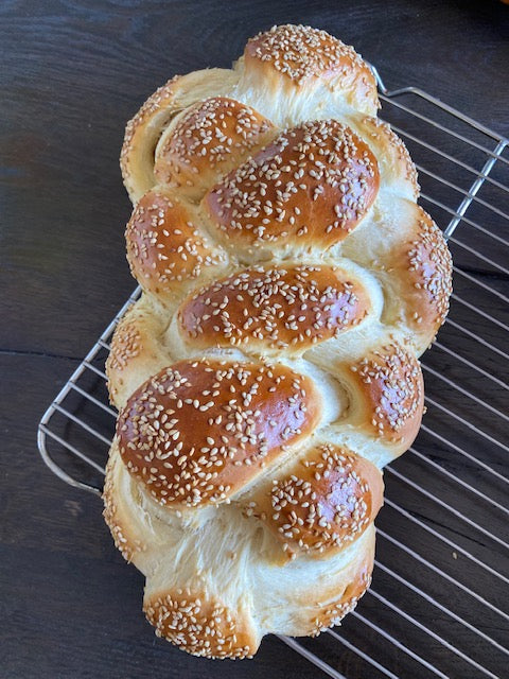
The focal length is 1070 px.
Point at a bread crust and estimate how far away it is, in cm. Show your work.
Pixel: (265, 340)
Opposite edges: (235, 654), (299, 25)
Apparent size = √((299 - 235)² + (654 - 25)²) = 632 px
Actual size ≈ 34.0 cm
Distance from the camera = focal length × actual size / apparent size = 1070 × 34.0 / 632 = 57.6 cm
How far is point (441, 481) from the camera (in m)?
0.677
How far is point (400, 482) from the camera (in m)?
0.682
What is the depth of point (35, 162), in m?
0.738
